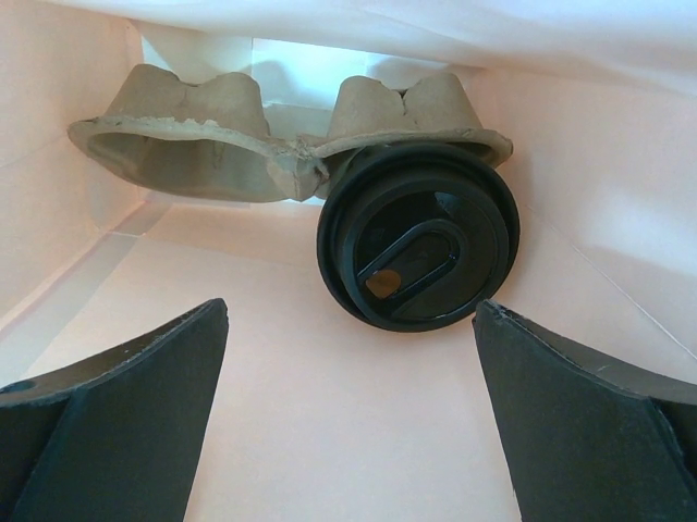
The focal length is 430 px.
I'd like the distance from the camera to point column 211, row 326. Roughly is fine.
Depth: 5 in.

Find the depth of point column 101, row 497. Roughly is fine.
It's 3 in away.

Estimate how far point column 622, row 430 lies from point column 211, row 326 in the physical scene. Roughly is fine.
Best guess: 4 in.

